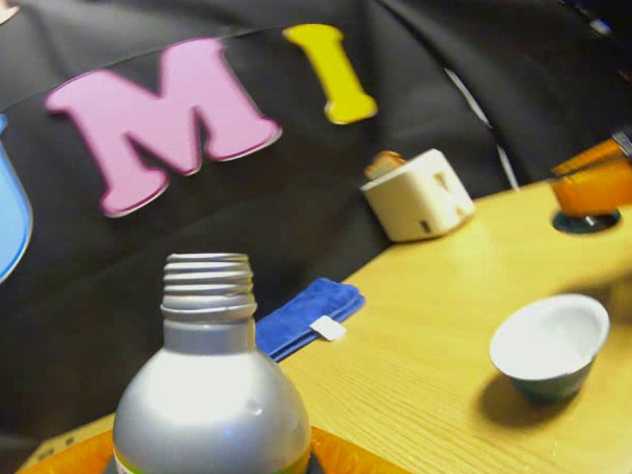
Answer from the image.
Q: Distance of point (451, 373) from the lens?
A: Roughly 27.0 cm from the viewpoint.
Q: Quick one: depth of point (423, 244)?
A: Somewhere near 63.8 cm.
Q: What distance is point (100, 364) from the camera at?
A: Depth: 37.6 cm.
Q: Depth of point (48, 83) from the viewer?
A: 37.9 cm.
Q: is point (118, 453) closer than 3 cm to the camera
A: No.
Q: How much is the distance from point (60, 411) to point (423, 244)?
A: Estimated: 72.6 cm.
